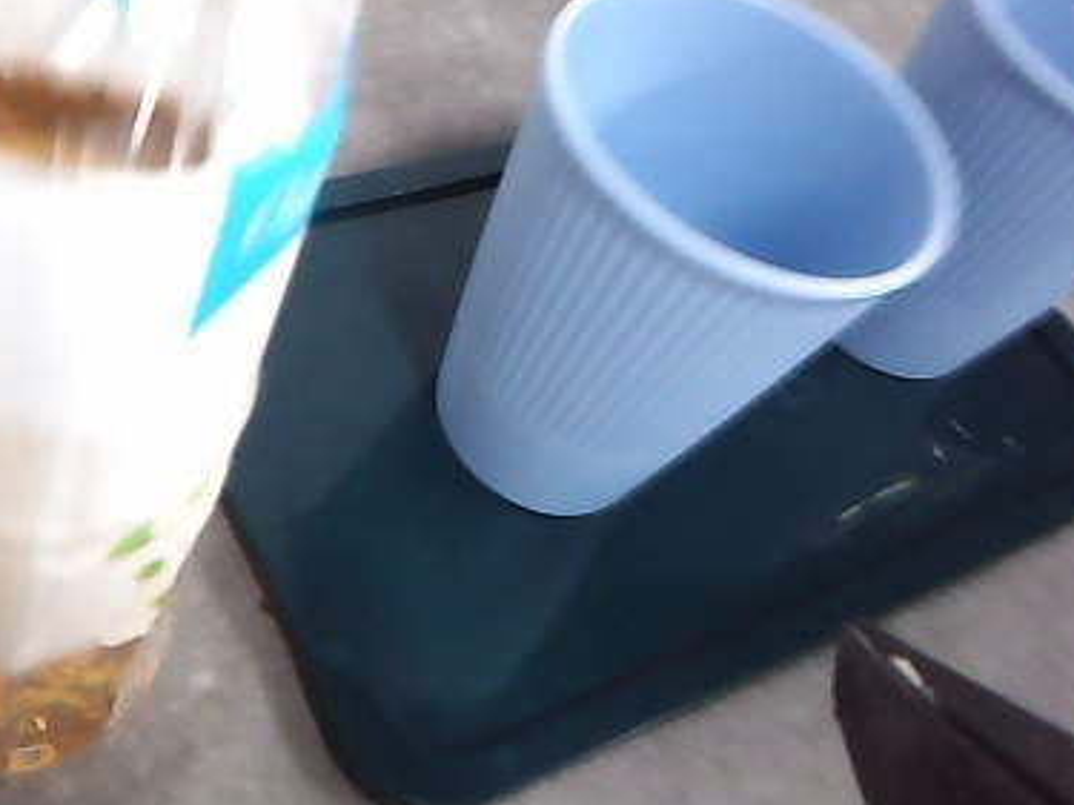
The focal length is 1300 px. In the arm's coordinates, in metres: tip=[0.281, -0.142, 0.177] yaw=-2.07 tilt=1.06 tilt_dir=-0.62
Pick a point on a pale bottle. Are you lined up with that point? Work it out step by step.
Pale bottle: pixel (41, 242)
Where the gripper would land if lowered vertically: below the picture
Offset right in the picture ≈ -0.036 m
Offset up in the picture ≈ 0.035 m
Picture right, in the arm's axes = (cos(yaw), sin(yaw)) = (cos(-2.07), sin(-2.07)) = (-0.479, -0.878)
Picture up, in the arm's axes = (-sin(yaw), cos(yaw)) = (0.878, -0.479)
Move = offset right × picture right + offset up × picture up = -0.036 × (-0.479, -0.878) + 0.035 × (0.878, -0.479) = (0.048, 0.015) m
Goal = tip + move = (0.281, -0.142) + (0.048, 0.015) = (0.329, -0.127) m
Distance to move = √(0.048² + 0.015²) = 0.050 m
Lined up (within 0.02 m)? 0.050 ≥ 0.02, so no
